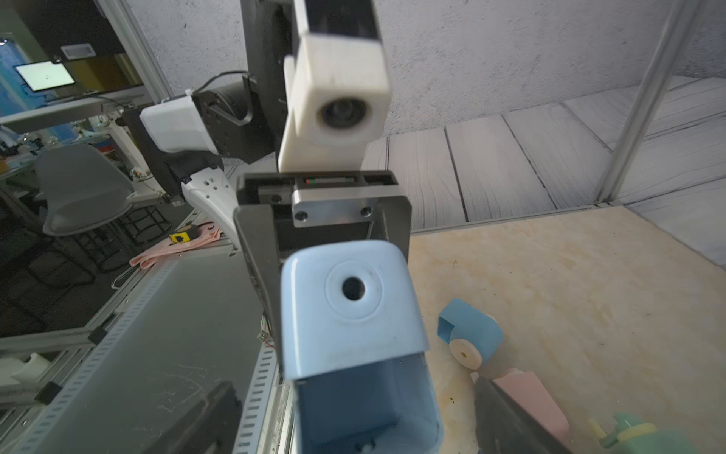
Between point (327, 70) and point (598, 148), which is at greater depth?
point (598, 148)
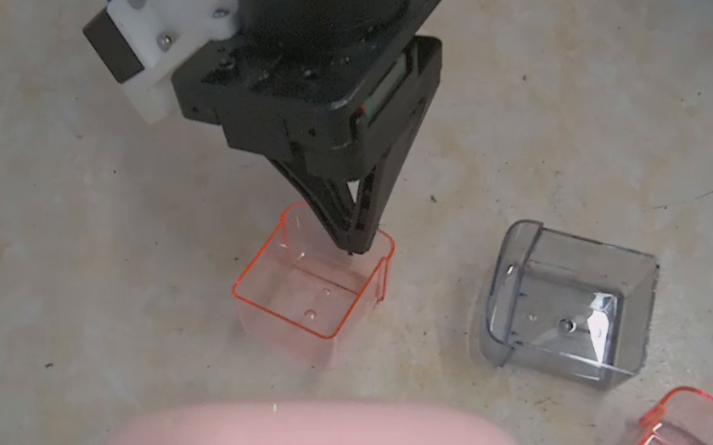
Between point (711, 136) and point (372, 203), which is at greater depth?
point (711, 136)
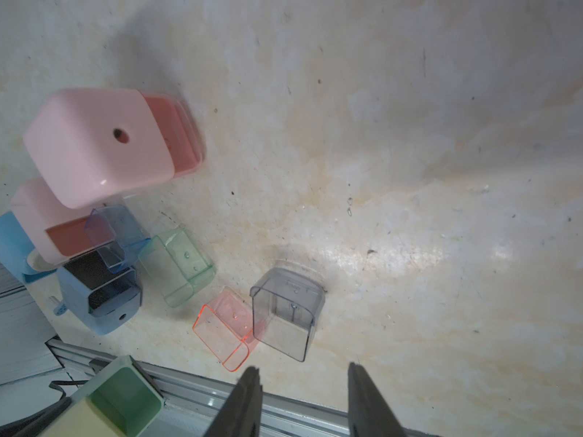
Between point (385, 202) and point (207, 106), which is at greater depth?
point (207, 106)
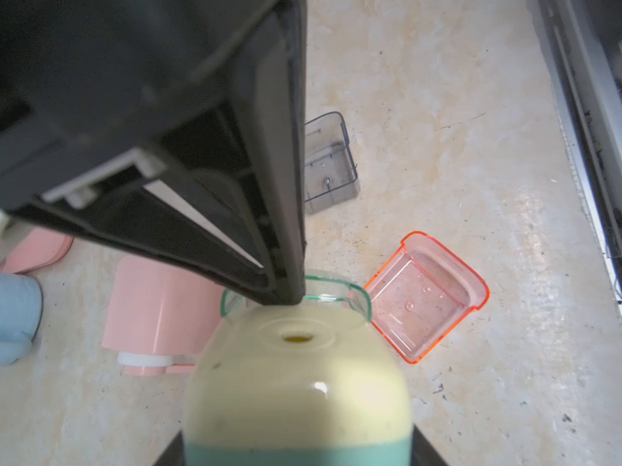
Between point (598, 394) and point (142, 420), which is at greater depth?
point (142, 420)
